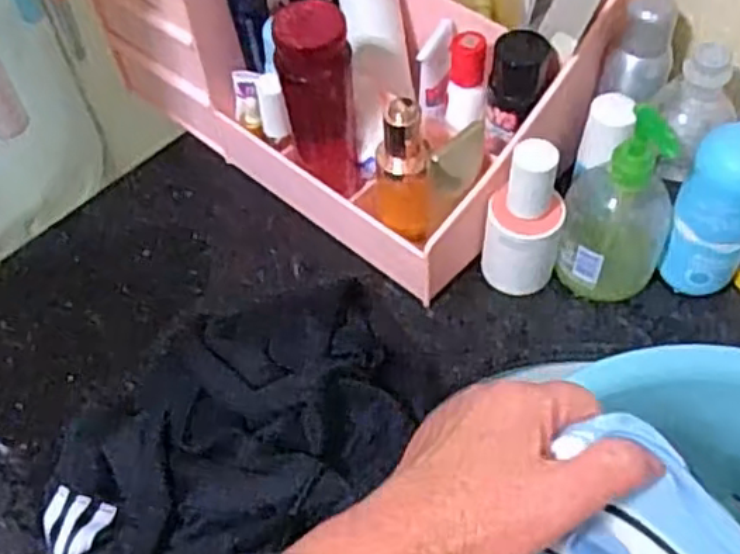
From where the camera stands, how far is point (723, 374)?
1.862 feet

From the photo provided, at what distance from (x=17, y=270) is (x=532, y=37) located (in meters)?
0.40

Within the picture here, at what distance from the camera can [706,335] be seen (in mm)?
590

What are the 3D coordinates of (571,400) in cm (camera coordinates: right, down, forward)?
(8.6, 5.2, 36.8)

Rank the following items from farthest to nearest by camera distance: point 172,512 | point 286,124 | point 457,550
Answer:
point 286,124 > point 172,512 > point 457,550

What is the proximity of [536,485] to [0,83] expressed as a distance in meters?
0.42

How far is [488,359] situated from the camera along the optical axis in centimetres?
58.5

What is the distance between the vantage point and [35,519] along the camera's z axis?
515mm

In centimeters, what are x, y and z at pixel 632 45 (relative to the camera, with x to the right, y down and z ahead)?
(17.5, -15.4, 57.2)

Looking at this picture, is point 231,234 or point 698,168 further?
point 231,234

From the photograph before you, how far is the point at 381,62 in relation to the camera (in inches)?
24.16

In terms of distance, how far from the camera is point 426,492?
13.01 inches

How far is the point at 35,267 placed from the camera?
630mm

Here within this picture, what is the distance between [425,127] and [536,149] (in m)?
0.09

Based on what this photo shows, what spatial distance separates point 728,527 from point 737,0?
353mm

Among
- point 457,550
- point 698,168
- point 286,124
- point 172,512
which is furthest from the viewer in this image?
point 286,124

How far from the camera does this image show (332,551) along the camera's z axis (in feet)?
1.01

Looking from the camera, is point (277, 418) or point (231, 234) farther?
point (231, 234)

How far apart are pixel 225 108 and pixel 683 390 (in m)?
0.38

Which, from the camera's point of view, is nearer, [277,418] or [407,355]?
[277,418]

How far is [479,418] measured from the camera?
35.3 cm

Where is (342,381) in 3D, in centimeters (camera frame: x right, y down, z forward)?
(-1.6, 6.2, 51.3)

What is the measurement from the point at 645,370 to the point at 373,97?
26.4 cm
